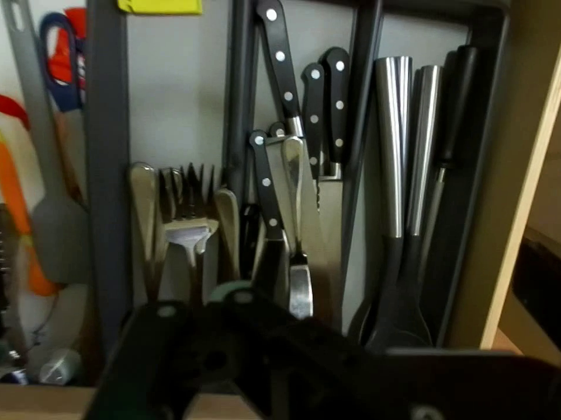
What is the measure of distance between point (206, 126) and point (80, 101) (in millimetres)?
110

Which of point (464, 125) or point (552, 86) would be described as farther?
point (464, 125)

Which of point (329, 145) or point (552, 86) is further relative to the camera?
point (329, 145)

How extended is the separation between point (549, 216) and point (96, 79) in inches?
44.23

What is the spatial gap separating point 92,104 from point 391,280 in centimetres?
30.5

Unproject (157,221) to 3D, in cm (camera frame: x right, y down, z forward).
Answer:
(-11.7, 1.2, 42.3)

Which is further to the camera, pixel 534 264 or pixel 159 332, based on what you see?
pixel 534 264

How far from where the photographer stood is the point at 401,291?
1.401ft

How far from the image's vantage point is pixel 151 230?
0.43 meters

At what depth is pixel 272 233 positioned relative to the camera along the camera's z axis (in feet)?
1.40

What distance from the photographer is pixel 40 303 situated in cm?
45.8

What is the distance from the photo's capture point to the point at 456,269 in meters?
0.42

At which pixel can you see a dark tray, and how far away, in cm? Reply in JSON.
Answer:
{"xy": [107, 145], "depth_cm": 38.7}

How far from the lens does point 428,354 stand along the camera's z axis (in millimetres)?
96

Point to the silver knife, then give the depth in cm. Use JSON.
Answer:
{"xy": [294, 210], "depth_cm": 41.6}

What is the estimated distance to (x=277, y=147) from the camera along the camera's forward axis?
401 millimetres

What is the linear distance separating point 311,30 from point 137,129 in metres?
0.18

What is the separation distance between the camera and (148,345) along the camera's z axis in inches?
3.84

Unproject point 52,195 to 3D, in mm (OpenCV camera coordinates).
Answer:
(-210, -14, 417)
